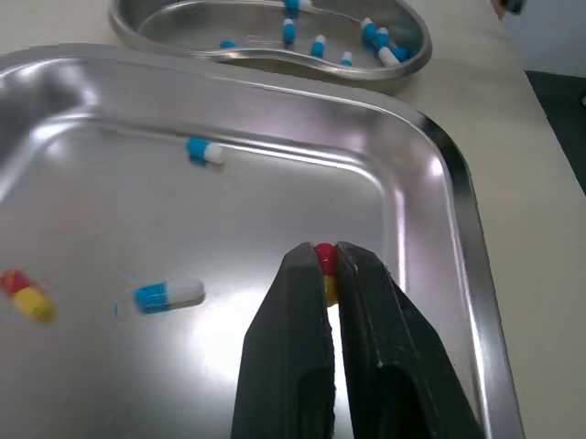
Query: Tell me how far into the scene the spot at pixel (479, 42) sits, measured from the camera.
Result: Approximately 26.7 cm.
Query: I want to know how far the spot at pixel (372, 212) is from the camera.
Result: Approximately 16.5 cm.
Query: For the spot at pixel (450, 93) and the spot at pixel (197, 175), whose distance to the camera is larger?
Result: The spot at pixel (450, 93).
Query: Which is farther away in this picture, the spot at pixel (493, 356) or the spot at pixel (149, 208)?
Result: The spot at pixel (149, 208).
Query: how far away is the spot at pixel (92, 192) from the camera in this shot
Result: Approximately 15.6 cm.
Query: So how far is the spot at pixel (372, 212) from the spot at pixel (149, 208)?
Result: Approximately 9.9 cm.
